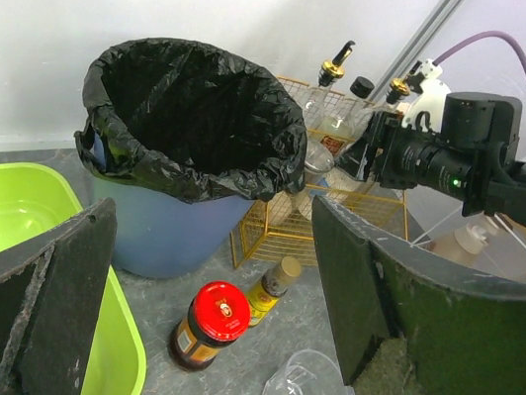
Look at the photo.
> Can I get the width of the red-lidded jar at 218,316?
The width across the red-lidded jar at 218,316 works out to 5.7cm.
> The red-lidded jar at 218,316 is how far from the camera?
The photo places the red-lidded jar at 218,316 at a depth of 42.2cm.
